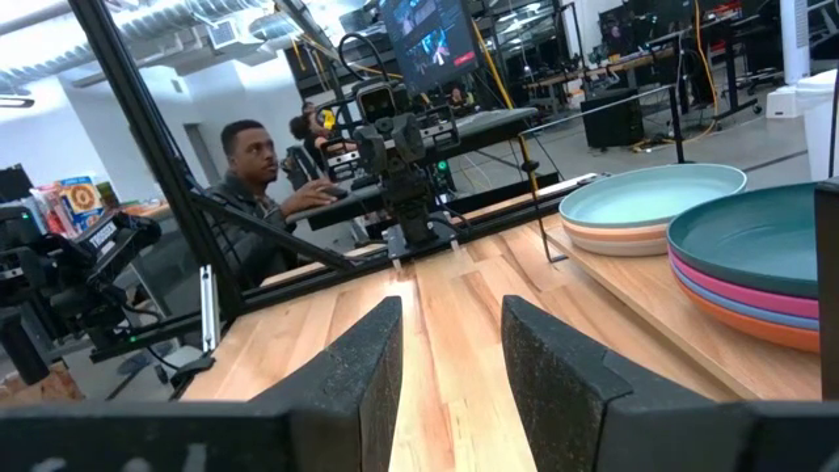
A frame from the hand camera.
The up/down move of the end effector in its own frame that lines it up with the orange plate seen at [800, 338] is 3.0 inches down.
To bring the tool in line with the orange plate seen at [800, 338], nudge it right.
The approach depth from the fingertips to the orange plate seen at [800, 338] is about 4.0 inches.
